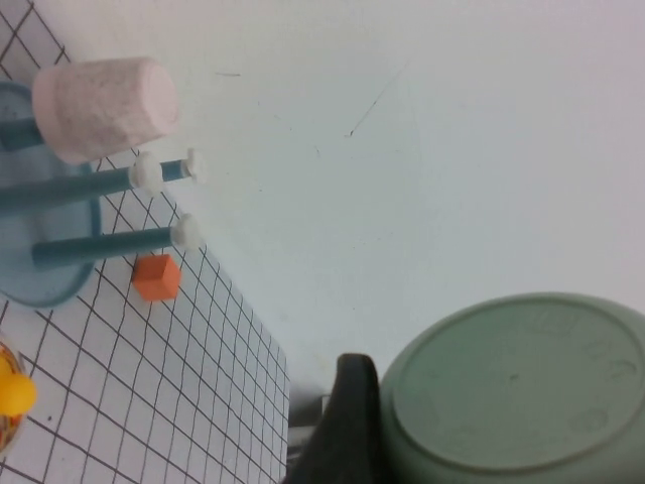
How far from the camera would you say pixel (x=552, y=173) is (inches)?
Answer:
28.3 inches
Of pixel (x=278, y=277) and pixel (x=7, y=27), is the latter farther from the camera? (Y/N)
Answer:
N
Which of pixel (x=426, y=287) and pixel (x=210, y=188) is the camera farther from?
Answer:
pixel (x=426, y=287)
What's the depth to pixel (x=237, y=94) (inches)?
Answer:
25.9 inches
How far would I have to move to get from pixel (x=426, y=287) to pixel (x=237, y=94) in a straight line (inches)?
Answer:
15.5 inches
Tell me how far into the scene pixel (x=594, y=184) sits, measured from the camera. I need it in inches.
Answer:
28.7 inches
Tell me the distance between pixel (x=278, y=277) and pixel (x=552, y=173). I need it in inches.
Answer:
15.5 inches
